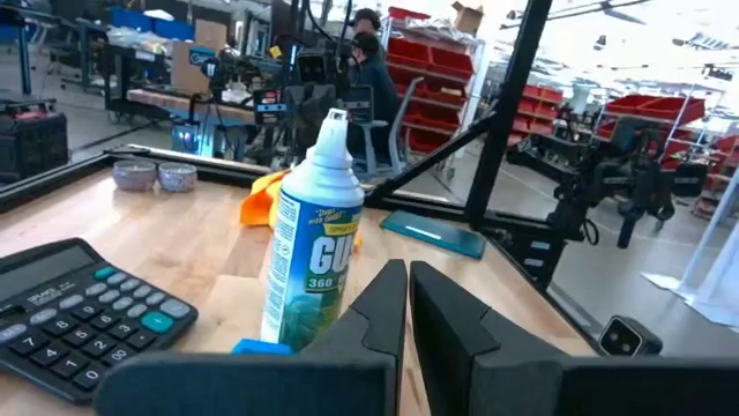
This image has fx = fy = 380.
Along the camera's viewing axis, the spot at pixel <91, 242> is forty-five centimetres out.
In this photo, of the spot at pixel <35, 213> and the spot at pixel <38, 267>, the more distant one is the spot at pixel <35, 213>.
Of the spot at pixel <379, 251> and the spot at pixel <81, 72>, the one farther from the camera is the spot at pixel <81, 72>.
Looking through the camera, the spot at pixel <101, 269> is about thirty-five centimetres away.
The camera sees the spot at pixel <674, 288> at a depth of two hundred eighty-three centimetres.
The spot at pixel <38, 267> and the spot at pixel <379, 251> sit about forty centimetres from each other.
